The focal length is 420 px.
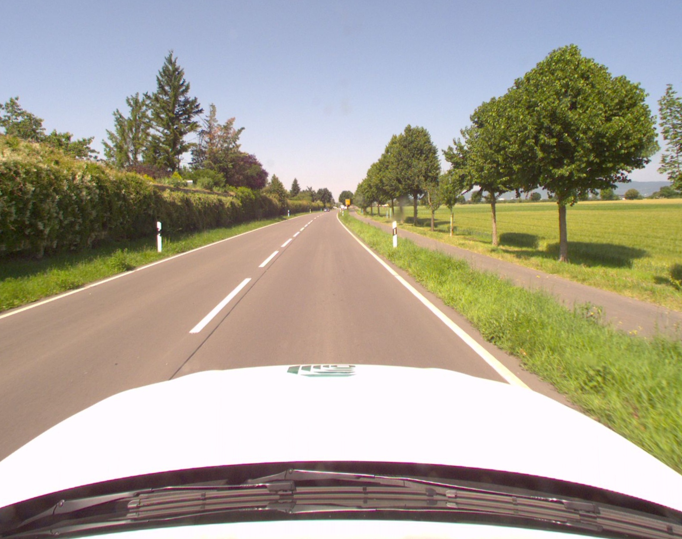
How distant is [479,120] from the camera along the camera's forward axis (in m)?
23.9

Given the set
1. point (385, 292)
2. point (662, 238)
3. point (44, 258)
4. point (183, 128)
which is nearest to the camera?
point (385, 292)

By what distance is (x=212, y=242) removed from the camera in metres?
19.2

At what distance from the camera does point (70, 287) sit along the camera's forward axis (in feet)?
27.6

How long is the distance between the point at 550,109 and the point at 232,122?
3145 cm

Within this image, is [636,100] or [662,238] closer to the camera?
[636,100]

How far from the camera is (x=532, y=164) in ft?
52.5

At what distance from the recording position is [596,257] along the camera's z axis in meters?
20.1

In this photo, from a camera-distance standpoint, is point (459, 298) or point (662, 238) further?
point (662, 238)

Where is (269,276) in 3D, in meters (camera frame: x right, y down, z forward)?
(-1.60, 0.14, 9.33)

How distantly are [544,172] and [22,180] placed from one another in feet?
54.1

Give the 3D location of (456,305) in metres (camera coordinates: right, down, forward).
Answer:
(1.70, 0.50, 6.56)

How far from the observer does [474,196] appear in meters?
25.9

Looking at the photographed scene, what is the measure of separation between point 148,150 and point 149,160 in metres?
6.83

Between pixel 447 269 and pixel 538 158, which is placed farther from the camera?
pixel 538 158

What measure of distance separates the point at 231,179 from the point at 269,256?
29.5 m

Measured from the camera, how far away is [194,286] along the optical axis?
8462 mm

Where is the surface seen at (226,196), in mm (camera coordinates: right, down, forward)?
(-9027, -5637, 31824)

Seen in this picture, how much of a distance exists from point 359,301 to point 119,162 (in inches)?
1461

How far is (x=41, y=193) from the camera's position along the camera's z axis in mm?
10406

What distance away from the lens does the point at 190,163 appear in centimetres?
4135

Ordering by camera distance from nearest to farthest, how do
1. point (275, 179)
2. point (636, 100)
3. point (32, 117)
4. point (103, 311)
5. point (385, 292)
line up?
point (103, 311) → point (385, 292) → point (636, 100) → point (32, 117) → point (275, 179)

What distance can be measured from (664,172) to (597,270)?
5.08m
